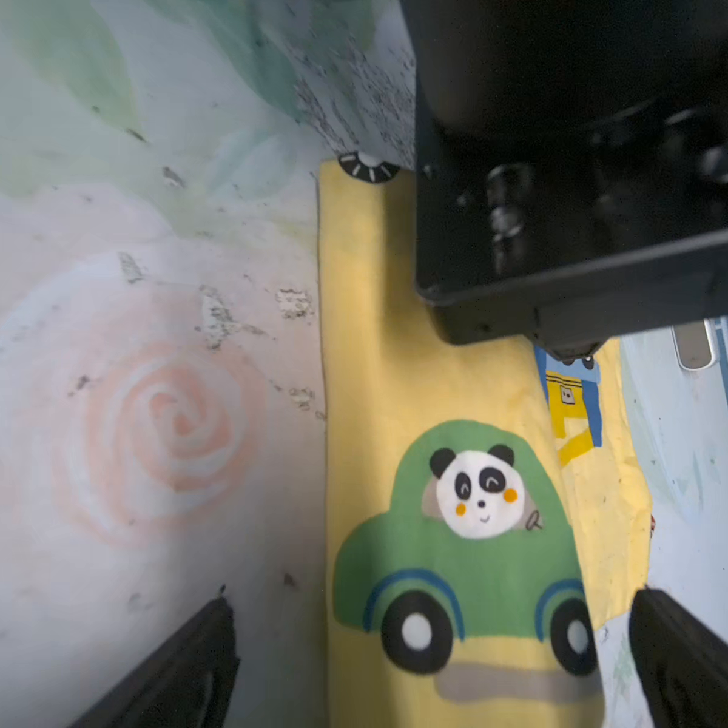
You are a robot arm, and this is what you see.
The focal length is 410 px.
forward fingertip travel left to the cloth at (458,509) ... 15mm
